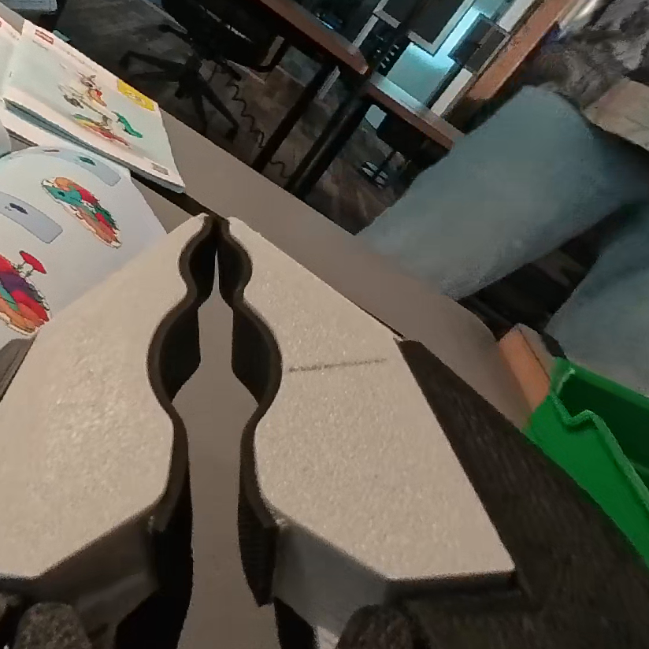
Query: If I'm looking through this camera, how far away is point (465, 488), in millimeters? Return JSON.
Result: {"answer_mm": 79}
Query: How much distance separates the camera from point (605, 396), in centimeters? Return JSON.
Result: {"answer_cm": 26}
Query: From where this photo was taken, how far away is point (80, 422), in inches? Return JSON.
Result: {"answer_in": 3}
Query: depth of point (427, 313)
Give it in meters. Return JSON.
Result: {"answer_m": 0.56}
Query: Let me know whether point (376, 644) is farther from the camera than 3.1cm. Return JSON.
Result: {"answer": true}
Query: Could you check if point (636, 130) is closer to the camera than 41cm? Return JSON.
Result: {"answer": false}
